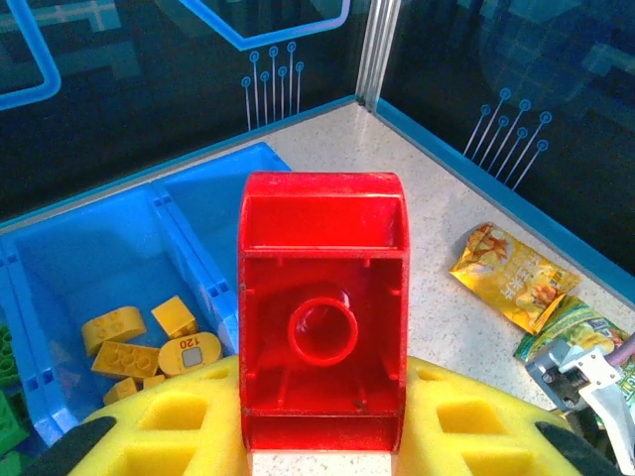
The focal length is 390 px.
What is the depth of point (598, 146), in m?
0.532
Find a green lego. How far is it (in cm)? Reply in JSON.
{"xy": [21, 435], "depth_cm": 33.6}
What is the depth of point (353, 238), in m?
0.075
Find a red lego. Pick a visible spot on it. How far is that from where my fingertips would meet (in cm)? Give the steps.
Where the fingertips would meet: at (322, 379), depth ≈ 9.3 cm
Red lego: at (324, 247), depth ≈ 7.5 cm
Forward = object depth - fingertip depth = 7.5 - 9.3 = -1.8 cm
Right of the fingertips ≈ 0.0 cm
Down from the fingertips ≈ -3.2 cm
Total distance = sqrt(forward^2 + right^2 + down^2) = sqrt((-1.8)^2 + 0.0^2 + (-3.2)^2) = 3.7 cm
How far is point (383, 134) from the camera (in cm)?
72.5
